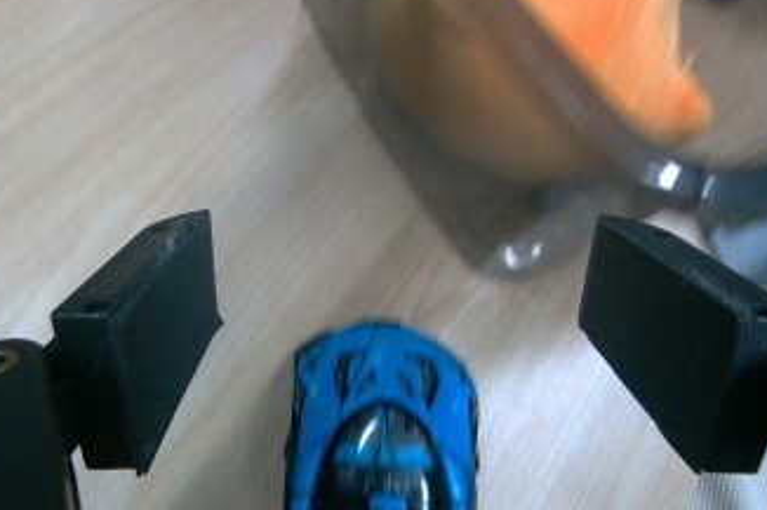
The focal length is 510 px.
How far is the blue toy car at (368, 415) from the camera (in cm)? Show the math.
Physical span ≈ 6.5 cm
Opposite edges: (292, 415), (476, 415)
Span in pixels = 476 − 292 = 184 px
Distance = focal length × physical span / span in pixels = 510 × 6.5 / 184 = 18.0 cm
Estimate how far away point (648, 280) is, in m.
0.082
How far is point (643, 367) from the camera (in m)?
0.082
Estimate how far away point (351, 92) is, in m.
0.254
